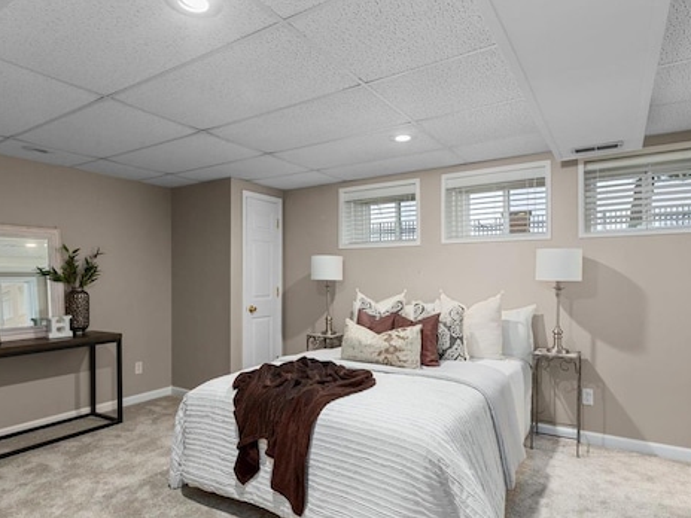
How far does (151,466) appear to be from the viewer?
3141 millimetres

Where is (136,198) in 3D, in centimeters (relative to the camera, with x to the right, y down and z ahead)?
(-221, -63, 486)

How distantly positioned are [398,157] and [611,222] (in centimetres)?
178

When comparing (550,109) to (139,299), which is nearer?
(550,109)

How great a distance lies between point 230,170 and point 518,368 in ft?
10.1

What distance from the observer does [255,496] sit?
7.82ft

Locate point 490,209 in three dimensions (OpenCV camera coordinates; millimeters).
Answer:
(1310, -443, 4084)

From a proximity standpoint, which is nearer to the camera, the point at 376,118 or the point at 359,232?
the point at 376,118

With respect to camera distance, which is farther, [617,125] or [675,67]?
[617,125]

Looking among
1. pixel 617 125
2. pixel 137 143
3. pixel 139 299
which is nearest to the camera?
pixel 617 125

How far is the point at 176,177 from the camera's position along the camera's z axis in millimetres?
4681

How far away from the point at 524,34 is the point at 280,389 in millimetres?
2046

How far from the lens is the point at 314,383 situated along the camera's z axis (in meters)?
2.57

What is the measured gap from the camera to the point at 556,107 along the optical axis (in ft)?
8.30

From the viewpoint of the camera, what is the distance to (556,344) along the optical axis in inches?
137

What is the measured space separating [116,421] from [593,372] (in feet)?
13.5

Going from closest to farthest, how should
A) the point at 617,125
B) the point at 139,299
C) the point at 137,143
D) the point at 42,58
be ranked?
the point at 42,58 < the point at 617,125 < the point at 137,143 < the point at 139,299

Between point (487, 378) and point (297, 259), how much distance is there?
2875 millimetres

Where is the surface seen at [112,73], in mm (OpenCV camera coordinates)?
(-1178, -934, 2352)

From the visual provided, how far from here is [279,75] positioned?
2.37 m

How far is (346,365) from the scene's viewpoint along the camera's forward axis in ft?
10.6

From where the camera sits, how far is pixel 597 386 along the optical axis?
3494mm

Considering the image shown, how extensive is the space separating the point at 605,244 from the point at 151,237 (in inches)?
173
